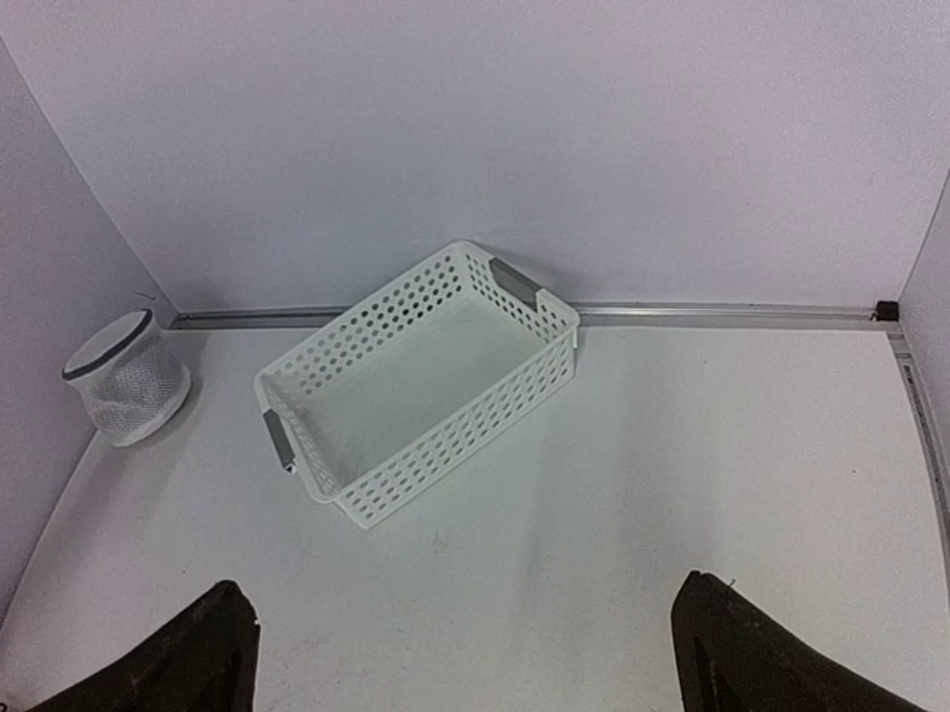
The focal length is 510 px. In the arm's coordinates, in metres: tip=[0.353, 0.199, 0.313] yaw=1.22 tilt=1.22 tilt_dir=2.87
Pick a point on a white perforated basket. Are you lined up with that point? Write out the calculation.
White perforated basket: pixel (446, 445)
Going straight down, the gripper lands at: (569, 706)
Offset right in the picture ~ -0.085 m
Offset up in the picture ~ 0.232 m
Picture right, in the arm's axes = (cos(yaw), sin(yaw)) = (cos(1.22), sin(1.22)) = (0.344, 0.939)
Picture up, in the arm's axes = (-sin(yaw), cos(yaw)) = (-0.939, 0.344)
Move = offset right * picture right + offset up * picture up = -0.085 * (0.344, 0.939) + 0.232 * (-0.939, 0.344) = (-0.247, 0.000) m
New position = tip + move = (0.353, 0.199) + (-0.247, 0.000) = (0.106, 0.199) m
Length of the move = sqrt((-0.247)**2 + 0.000**2) = 0.247 m
Lined up (within 0.02 m)? 0.247 >= 0.02, so no
